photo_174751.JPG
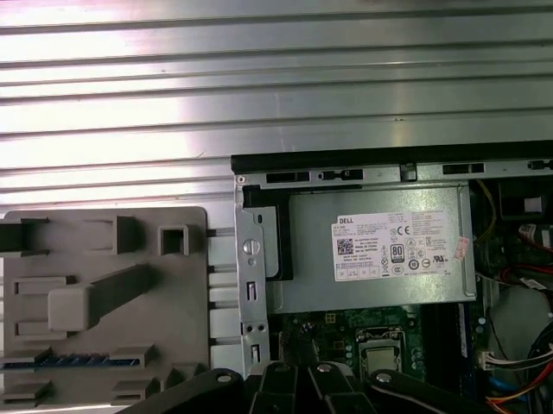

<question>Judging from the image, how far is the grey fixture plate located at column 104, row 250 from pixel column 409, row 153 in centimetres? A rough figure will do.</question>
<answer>29 cm</answer>
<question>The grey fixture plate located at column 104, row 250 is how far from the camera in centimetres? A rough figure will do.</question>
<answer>33 cm</answer>
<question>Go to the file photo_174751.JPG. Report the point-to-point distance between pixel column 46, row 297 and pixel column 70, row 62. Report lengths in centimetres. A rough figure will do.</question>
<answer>26 cm</answer>
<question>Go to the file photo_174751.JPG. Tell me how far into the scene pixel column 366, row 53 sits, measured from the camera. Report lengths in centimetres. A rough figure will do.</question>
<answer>39 cm</answer>
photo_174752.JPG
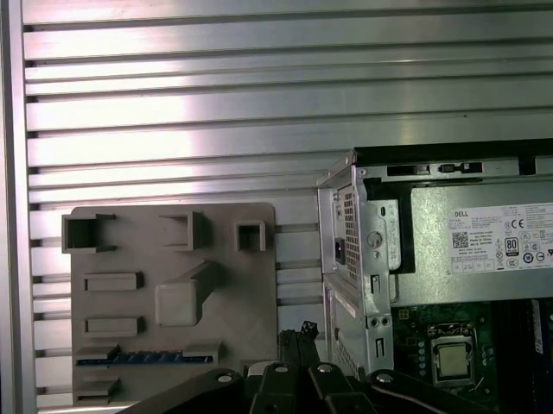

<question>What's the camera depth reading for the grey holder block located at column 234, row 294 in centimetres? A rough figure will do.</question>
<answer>37 cm</answer>
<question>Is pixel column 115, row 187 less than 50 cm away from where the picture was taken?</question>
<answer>yes</answer>
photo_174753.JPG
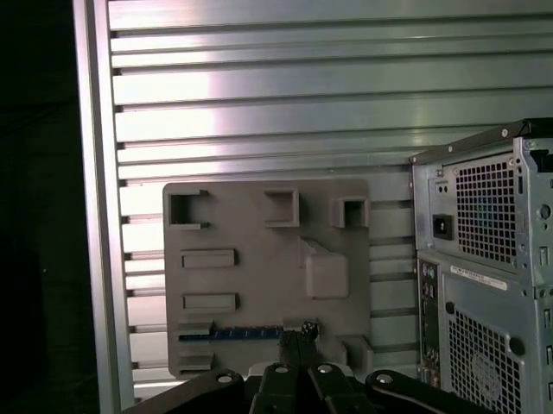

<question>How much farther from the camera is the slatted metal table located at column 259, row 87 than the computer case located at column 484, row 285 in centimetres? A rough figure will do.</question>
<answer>12 cm</answer>
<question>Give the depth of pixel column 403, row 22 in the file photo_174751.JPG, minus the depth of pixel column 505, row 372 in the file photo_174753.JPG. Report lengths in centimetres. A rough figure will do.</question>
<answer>15 cm</answer>
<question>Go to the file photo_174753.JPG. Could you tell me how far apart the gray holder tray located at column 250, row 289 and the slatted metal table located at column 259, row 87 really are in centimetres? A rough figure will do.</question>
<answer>22 cm</answer>
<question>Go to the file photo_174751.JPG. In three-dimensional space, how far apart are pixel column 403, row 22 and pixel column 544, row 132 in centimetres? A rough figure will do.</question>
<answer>20 cm</answer>
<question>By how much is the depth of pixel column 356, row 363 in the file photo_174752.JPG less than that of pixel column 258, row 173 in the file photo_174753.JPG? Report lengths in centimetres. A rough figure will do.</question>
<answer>14 cm</answer>
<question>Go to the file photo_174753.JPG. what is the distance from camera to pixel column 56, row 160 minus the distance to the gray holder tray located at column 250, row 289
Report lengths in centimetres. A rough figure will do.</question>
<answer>78 cm</answer>
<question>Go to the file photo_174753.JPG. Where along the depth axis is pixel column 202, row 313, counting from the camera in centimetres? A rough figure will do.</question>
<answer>36 cm</answer>
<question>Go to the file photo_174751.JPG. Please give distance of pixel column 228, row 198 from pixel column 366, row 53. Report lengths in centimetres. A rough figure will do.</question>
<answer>23 cm</answer>
